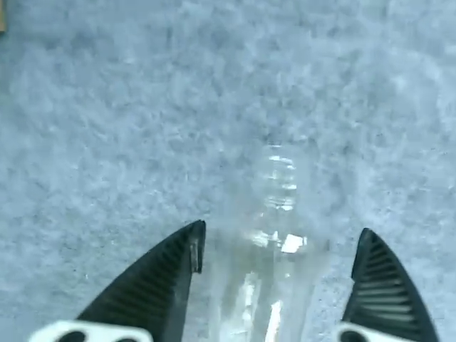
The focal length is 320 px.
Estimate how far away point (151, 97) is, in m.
0.116
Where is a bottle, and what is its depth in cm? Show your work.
Position in the image: (271, 256)
Endpoints: (218, 237), (327, 260)
Span in the image = sqrt((327 - 218)^2 + (260 - 237)^2) = 111 px
True span: about 4.9 cm
Depth = focal length * true span / span in the image = 320 * 4.9 / 111 = 14.1 cm
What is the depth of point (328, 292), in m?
0.149
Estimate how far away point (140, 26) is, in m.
0.106
